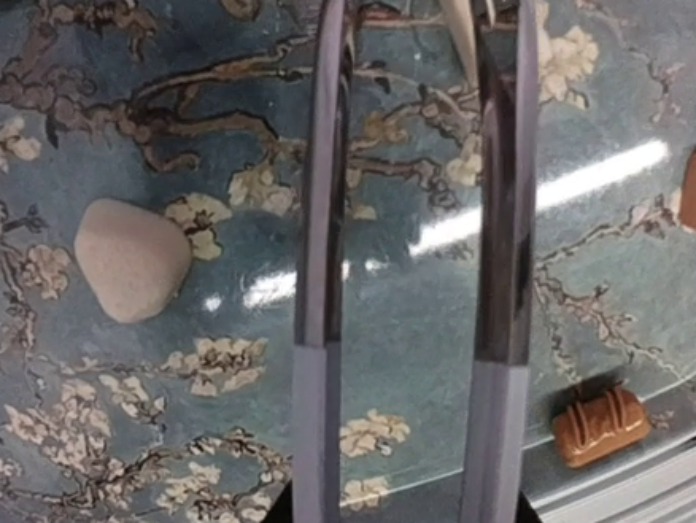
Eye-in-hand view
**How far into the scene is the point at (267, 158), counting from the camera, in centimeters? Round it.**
14 cm

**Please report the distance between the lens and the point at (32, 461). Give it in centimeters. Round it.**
18 cm

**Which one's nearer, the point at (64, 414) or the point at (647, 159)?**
the point at (647, 159)

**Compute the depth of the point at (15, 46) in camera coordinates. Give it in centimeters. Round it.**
12 cm

